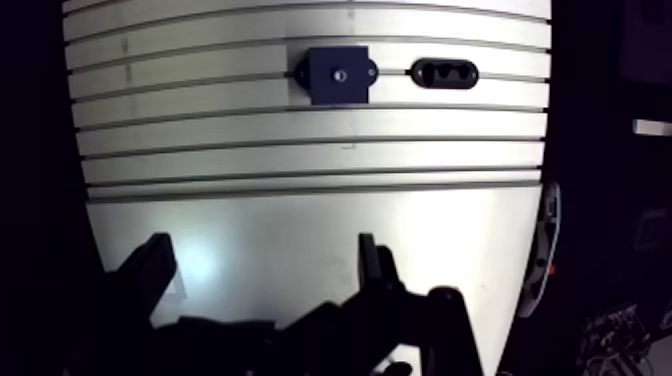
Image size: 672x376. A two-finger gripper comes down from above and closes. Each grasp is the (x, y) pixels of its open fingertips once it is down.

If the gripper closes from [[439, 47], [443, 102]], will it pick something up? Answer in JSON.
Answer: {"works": true}

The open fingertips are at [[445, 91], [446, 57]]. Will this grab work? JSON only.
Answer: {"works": true}

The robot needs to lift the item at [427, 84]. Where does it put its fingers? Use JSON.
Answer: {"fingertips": [[445, 54], [447, 95]]}

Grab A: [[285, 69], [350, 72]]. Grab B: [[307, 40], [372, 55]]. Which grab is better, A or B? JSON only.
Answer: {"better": "B", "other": "finger_hits_object"}

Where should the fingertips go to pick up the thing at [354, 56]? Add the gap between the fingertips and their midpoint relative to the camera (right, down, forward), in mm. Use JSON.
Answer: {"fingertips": [[304, 76], [372, 73]], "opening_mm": 90, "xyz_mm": [9, -163, 487]}

